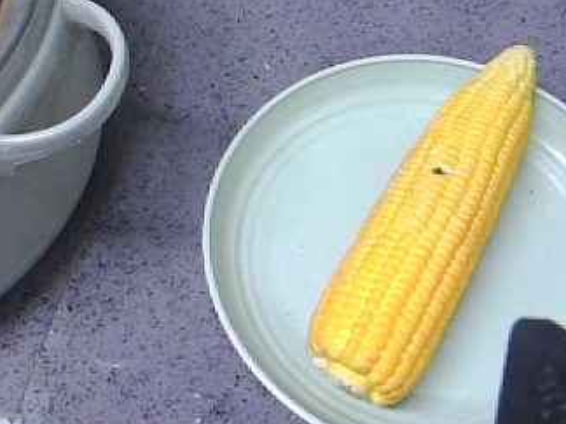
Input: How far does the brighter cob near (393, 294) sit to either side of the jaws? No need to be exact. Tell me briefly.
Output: Just about 6cm right.
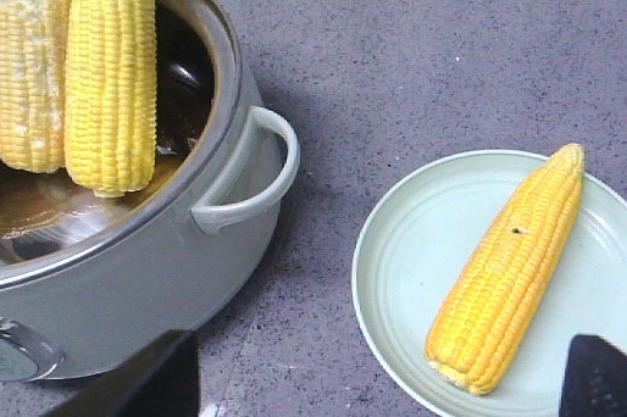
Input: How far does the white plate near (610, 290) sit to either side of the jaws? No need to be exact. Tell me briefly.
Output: Just about 14cm right.
